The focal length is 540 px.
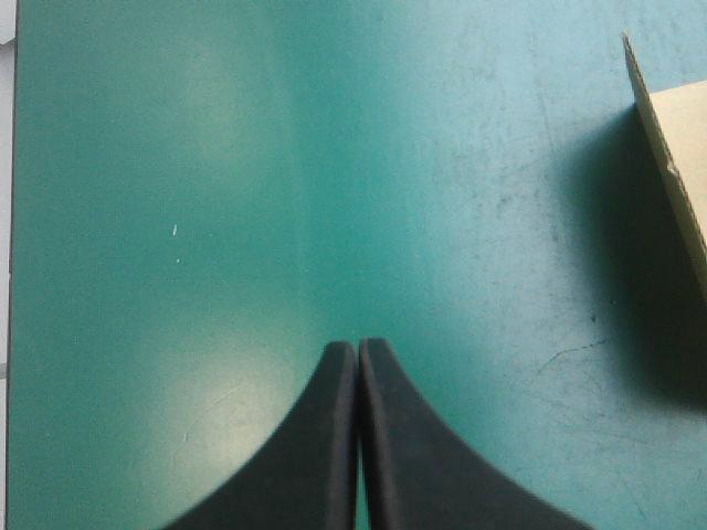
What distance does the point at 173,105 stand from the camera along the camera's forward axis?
0.35 m

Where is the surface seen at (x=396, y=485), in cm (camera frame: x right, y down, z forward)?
(0.6, 3.0, 6.7)

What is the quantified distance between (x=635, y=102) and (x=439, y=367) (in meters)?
0.18

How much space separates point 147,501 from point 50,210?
0.609ft

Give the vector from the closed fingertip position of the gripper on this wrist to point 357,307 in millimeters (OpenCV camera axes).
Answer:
(3, 8, 190)

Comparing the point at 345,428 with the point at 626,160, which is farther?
the point at 626,160

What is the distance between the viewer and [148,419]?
31.7cm

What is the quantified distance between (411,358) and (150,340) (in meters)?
0.15

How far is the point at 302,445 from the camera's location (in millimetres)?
77

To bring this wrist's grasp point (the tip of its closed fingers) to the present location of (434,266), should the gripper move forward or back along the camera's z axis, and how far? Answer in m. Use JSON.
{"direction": "forward", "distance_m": 0.188}

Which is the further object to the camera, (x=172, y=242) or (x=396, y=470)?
(x=172, y=242)

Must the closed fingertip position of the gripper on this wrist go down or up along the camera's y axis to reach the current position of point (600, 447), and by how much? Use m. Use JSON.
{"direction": "down", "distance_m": 0.075}

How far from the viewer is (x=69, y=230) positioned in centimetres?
34.3

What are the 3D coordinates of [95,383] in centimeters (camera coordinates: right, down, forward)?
(-14.9, 8.6, 32.4)

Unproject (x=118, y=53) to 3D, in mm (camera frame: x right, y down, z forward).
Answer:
(-150, -120, 359)

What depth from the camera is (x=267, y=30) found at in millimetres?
347

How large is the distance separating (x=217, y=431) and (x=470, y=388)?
143mm

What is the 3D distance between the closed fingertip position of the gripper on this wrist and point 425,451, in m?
0.05

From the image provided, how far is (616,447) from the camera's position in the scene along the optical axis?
28.0 cm

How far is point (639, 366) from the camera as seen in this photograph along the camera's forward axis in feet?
0.93

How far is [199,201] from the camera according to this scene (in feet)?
1.10

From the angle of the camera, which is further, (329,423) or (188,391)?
(188,391)

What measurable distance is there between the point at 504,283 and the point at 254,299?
5.61 inches

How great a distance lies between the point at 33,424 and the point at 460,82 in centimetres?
32.3

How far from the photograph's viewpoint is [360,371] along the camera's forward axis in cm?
10.0
